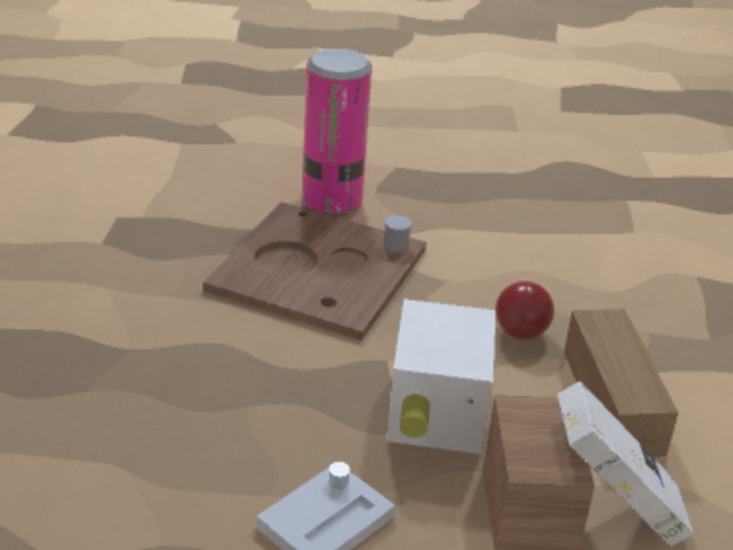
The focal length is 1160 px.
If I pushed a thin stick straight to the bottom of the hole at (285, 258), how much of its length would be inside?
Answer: 0.6 cm.
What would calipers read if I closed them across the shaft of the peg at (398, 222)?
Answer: 2.1 cm.
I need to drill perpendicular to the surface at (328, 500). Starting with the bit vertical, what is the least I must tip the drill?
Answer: 0°.
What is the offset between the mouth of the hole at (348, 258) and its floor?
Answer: 0.3 cm.
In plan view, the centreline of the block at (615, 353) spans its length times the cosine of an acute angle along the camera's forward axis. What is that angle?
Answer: 10°.
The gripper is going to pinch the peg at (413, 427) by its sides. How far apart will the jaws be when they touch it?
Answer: 1.8 cm.
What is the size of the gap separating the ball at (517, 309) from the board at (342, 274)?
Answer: 8.0 cm.
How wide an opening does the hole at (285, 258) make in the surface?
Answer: 5.0 cm.
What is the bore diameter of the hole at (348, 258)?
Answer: 3.0 cm.
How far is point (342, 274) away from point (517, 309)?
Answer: 14.5 cm.
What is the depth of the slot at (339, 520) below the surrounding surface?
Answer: 0.4 cm.
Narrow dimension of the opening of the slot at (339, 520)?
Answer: 1.2 cm.
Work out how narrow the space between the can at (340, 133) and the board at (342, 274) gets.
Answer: 0.5 cm.
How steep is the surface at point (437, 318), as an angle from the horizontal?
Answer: 0°.
